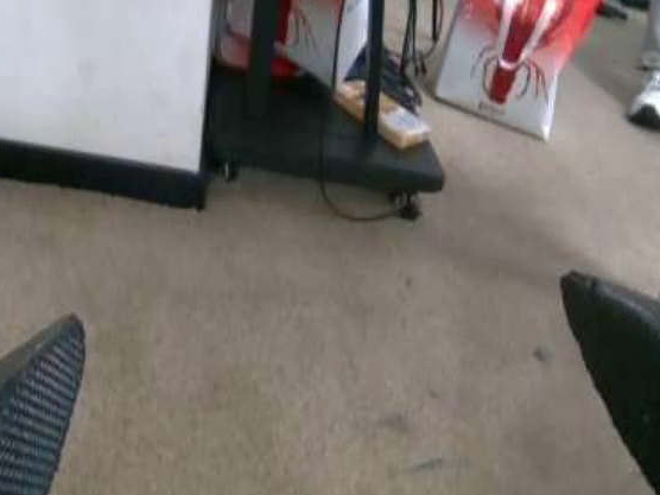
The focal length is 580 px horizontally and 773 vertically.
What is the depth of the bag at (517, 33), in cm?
128.2
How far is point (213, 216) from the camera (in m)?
0.919
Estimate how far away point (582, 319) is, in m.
0.114
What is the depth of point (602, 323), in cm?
10.6
